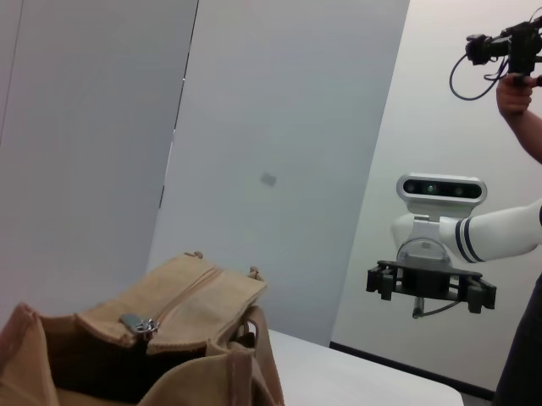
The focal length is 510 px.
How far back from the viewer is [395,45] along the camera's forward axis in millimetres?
1014

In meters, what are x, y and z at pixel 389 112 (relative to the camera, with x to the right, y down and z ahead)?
(0.510, -0.380, 2.122)

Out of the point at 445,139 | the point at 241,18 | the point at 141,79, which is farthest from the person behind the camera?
the point at 445,139

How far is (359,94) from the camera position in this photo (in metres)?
1.01

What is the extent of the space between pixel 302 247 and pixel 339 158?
192 mm

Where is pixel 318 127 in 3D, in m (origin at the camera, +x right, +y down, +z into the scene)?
(0.104, -0.153, 1.006)

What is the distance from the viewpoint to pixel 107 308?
33.7cm

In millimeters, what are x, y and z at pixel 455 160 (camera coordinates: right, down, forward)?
(742, -177, 2032)

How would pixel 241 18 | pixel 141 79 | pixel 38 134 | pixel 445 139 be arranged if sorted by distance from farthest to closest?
pixel 445 139 → pixel 241 18 → pixel 141 79 → pixel 38 134

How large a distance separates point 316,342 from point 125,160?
53.6cm

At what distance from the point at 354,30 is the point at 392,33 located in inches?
3.06

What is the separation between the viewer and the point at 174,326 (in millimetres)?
326

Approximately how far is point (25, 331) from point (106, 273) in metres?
0.60

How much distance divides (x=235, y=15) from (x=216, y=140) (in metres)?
0.23

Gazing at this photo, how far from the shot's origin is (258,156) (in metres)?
0.99

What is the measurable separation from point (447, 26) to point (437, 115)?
0.34 m

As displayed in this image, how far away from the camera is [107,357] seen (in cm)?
31.2

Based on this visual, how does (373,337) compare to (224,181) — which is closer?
(224,181)

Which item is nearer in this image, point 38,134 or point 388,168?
point 38,134

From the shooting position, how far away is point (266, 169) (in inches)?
39.34

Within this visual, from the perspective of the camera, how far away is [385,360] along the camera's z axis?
2279mm

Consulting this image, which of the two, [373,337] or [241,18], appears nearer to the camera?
[241,18]

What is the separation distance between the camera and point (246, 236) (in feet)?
3.31
